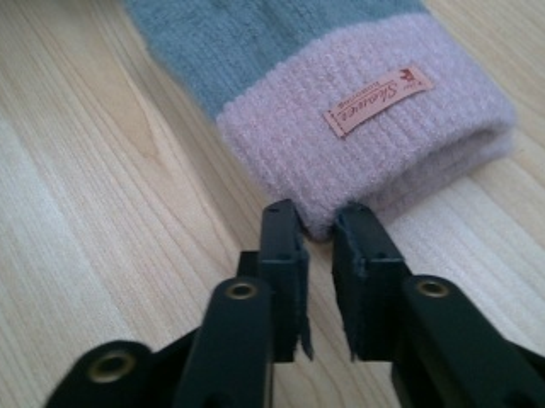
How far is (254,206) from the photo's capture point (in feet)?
0.444

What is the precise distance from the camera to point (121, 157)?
141mm

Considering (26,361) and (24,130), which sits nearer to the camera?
(26,361)

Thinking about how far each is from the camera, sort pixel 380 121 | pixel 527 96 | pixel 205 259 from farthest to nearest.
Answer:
pixel 527 96 > pixel 205 259 > pixel 380 121

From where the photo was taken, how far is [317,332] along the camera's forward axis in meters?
0.122

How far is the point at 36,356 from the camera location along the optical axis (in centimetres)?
12.0

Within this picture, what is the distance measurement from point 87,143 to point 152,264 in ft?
0.179

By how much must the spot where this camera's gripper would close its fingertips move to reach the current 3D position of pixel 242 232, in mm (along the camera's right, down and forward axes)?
(-22, 4, 20)

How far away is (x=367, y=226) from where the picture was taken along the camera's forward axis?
0.084 m

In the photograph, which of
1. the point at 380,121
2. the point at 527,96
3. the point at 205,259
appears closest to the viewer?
the point at 380,121

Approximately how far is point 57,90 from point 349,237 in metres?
0.135

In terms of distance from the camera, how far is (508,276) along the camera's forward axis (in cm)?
12.8

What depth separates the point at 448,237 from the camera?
0.133 meters

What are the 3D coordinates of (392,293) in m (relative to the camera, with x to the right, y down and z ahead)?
(0.024, 0.018, 0.072)

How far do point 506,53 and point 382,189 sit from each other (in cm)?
11.2

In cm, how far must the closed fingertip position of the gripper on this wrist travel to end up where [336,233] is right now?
2.1

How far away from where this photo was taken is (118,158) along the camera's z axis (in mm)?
141

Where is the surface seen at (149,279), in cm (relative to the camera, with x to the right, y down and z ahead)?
(-4.2, 2.6, 12.8)

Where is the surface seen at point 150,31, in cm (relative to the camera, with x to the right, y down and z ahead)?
(-4.6, -6.5, 13.9)

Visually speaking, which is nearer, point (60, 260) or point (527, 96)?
point (60, 260)

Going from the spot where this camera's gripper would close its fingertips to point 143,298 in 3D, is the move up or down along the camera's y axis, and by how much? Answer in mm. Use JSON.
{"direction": "down", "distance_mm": 25}

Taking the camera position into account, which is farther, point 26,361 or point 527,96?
point 527,96

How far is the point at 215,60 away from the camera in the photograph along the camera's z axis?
132 mm

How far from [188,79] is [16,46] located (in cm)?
8.3

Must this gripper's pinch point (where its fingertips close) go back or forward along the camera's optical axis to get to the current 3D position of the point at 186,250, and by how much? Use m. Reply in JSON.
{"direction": "forward", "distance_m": 0.018}

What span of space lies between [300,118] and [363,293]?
0.065m

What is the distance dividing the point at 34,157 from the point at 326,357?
0.423 feet
